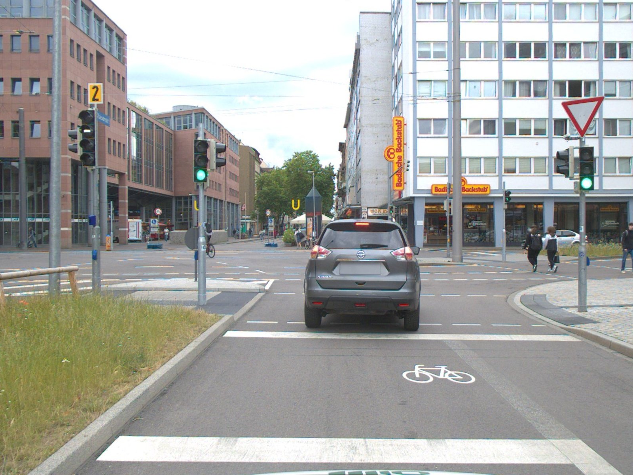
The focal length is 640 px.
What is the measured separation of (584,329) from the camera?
9703 millimetres

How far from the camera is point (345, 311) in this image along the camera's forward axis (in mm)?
9446

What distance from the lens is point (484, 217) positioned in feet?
177

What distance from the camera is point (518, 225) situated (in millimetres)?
53928

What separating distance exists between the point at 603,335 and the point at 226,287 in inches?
363

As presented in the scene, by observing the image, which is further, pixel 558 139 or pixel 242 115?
pixel 558 139

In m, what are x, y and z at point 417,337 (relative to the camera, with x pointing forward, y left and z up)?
(9.36, -1.48, -1.40)

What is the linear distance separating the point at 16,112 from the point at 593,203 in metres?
48.0

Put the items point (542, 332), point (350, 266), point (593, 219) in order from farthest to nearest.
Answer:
point (593, 219) → point (542, 332) → point (350, 266)

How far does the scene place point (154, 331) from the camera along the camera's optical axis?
792 centimetres

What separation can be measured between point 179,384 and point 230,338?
2.76m

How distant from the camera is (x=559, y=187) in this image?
4840cm

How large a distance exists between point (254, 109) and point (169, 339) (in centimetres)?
2353

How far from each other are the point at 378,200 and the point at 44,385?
192 feet

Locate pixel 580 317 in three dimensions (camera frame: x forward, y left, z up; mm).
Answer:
(11358, -4779, -1377)

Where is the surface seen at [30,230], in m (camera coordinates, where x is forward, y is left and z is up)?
(51.29, 22.43, 0.56)

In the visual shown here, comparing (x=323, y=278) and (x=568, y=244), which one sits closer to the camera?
(x=323, y=278)

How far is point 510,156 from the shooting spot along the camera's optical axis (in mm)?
48501

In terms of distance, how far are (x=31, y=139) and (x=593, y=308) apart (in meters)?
48.0

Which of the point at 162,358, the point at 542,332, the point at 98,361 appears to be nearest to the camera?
the point at 98,361

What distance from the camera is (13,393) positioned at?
15.5 ft

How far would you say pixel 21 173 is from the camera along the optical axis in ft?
161
